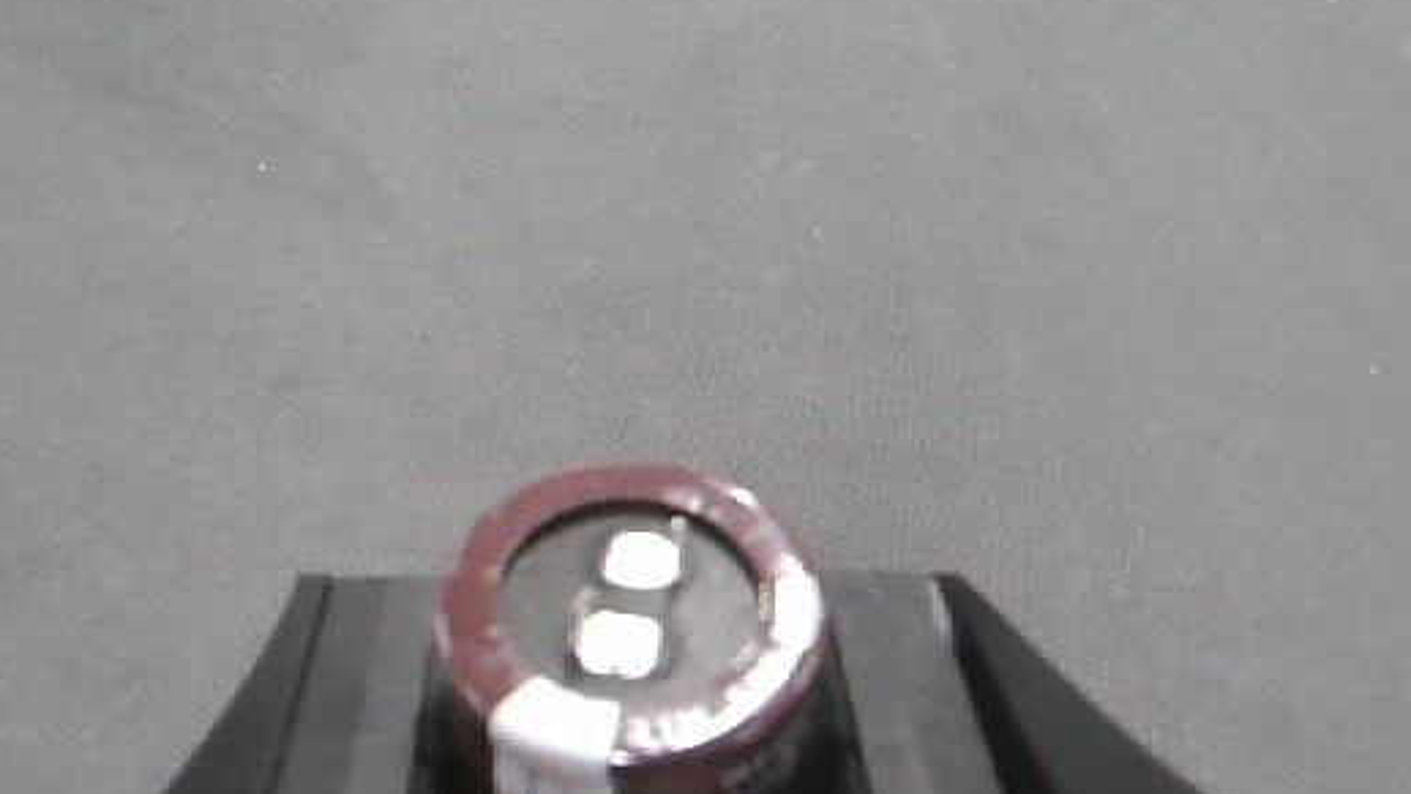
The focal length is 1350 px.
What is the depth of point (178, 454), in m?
0.514
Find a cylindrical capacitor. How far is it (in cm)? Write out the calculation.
Position in the image: (631, 631)
Edges: (451, 735), (806, 735)
Span in the image = 806 - 451 = 355 px
Physical span: about 2.4 cm
Depth = focal length * physical span / span in the image = 1350 * 2.4 / 355 = 9.1 cm
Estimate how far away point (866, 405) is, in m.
0.549
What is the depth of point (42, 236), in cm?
59.1
